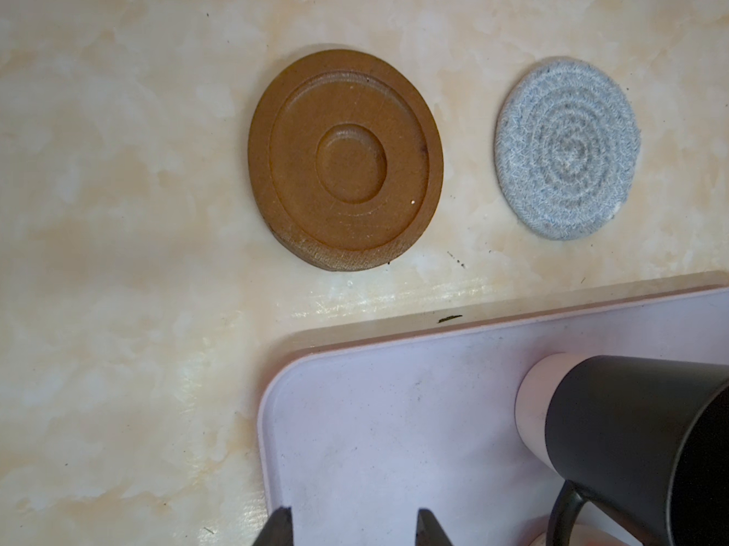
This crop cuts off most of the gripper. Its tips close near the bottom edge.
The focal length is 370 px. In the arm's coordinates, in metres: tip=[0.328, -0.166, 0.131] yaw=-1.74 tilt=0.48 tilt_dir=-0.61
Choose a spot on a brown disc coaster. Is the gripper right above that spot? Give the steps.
Brown disc coaster: at (344, 142)
Where the gripper would land: (304, 406)
Error right in the picture ≈ 0.022 m
Error up in the picture ≈ 0.138 m
Picture right, in the arm's axes = (cos(yaw), sin(yaw)) = (cos(-1.74), sin(-1.74)) = (-0.168, -0.986)
Picture up, in the arm's axes = (-sin(yaw), cos(yaw)) = (0.986, -0.168)
Move = error right × picture right + error up × picture up = 0.022 × (-0.168, -0.986) + 0.138 × (0.986, -0.168) = (0.132, -0.045) m
New position = tip + move = (0.328, -0.166) + (0.132, -0.045) = (0.460, -0.211) m
Length of the move = √(0.132² + (-0.045)²) = 0.139 m
Lined up (within 0.02 m)? 0.139 ≥ 0.02, so no
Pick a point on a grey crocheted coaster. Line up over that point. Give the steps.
Grey crocheted coaster: at (566, 130)
Where the gripper would land: (304, 406)
Error right in the picture ≈ 0.166 m
Error up in the picture ≈ 0.157 m
Picture right, in the arm's axes = (cos(yaw), sin(yaw)) = (cos(-1.74), sin(-1.74)) = (-0.168, -0.986)
Picture up, in the arm's axes = (-sin(yaw), cos(yaw)) = (0.986, -0.168)
Move = error right × picture right + error up × picture up = 0.166 × (-0.168, -0.986) + 0.157 × (0.986, -0.168) = (0.127, -0.190) m
New position = tip + move = (0.328, -0.166) + (0.127, -0.190) = (0.455, -0.356) m
Length of the move = √(0.127² + (-0.190)²) = 0.229 m
Lined up already (within 0.02 m)? 0.229 ≥ 0.02, so no
